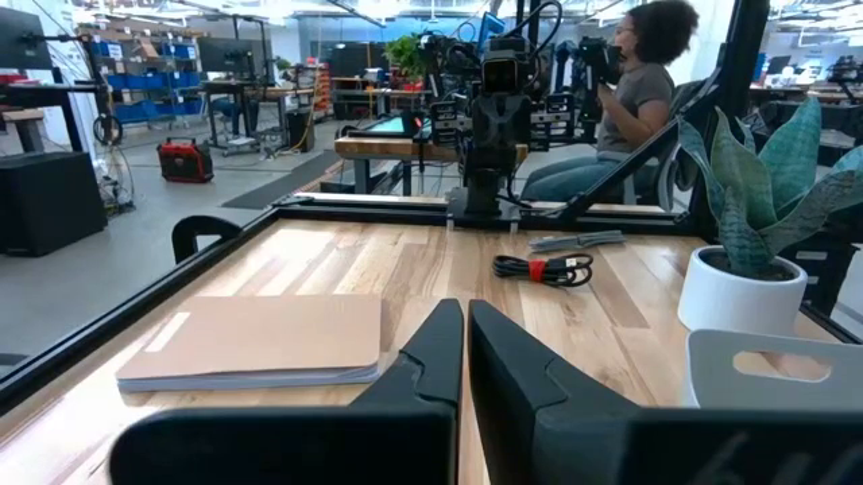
1. What is the distance that the fingertips are from the potted plant seen at 771,204? Roughly is fine. Don't use digits.
Forty-one centimetres
